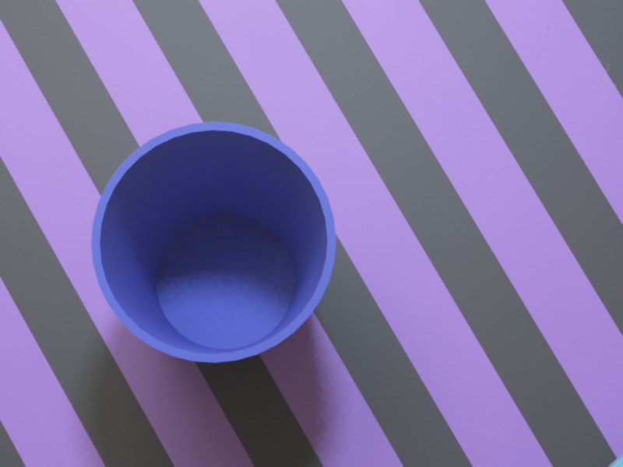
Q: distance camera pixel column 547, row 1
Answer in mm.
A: 851 mm.
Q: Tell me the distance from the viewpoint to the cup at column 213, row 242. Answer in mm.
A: 830 mm.
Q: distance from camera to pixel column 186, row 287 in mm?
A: 826 mm.
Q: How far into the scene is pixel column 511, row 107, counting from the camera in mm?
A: 843 mm.
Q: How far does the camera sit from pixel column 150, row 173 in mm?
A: 766 mm.
